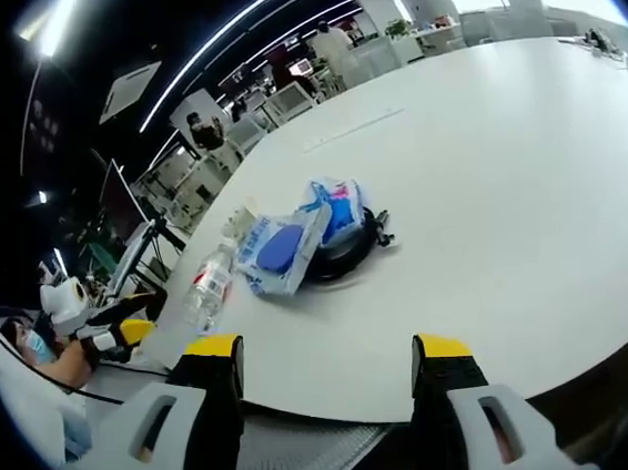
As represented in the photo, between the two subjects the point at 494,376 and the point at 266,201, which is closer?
the point at 494,376

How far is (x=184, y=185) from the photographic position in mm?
4514

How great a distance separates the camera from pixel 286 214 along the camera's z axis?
43.2 centimetres

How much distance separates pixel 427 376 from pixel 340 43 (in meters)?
2.955

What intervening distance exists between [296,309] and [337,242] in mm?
92

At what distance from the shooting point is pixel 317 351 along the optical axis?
8.27 inches

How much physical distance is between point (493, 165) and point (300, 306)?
0.301 metres

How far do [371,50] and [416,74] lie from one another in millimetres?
977

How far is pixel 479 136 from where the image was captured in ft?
0.876

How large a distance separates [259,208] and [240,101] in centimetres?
366.3

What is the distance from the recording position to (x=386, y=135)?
1.403 feet

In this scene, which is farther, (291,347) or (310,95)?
(310,95)

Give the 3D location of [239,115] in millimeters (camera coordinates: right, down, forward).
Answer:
(-1034, -1626, 2785)

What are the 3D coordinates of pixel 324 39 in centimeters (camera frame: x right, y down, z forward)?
(9.8, -222.8, 196.5)

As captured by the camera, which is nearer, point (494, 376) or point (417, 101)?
point (494, 376)

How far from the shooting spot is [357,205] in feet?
0.943

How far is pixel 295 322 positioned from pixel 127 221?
29.22 inches

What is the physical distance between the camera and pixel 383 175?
342 millimetres

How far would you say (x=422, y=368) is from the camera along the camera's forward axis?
0.072 meters

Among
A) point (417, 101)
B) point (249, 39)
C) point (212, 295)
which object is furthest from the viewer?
point (249, 39)

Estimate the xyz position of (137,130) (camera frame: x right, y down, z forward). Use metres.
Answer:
(-4.010, -2.340, 3.738)

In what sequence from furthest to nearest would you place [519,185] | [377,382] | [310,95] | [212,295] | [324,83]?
[324,83] > [310,95] > [212,295] > [519,185] > [377,382]

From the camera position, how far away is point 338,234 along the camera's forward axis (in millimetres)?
262
